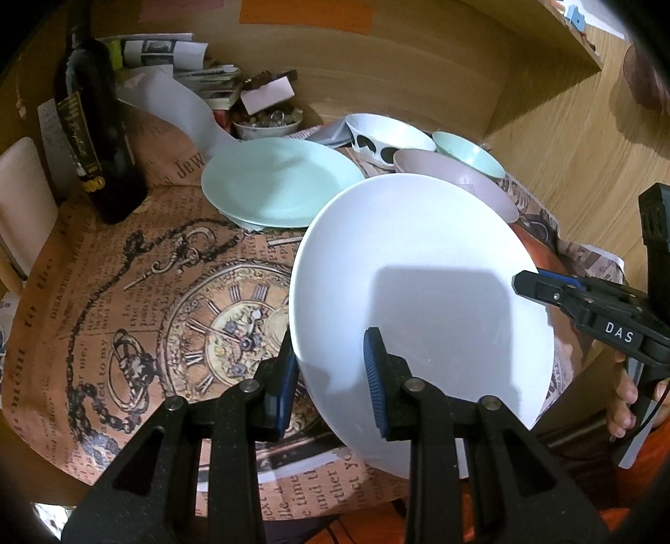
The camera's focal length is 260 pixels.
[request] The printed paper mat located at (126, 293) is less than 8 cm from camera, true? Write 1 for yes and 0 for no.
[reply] 0
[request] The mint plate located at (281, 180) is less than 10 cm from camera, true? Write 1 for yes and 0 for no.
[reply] 0
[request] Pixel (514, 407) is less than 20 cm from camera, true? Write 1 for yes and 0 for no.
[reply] 1
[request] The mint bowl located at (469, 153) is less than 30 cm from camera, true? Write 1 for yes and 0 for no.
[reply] 0
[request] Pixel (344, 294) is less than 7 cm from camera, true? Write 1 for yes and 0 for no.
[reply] 0
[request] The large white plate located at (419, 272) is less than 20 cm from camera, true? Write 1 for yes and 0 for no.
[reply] 1
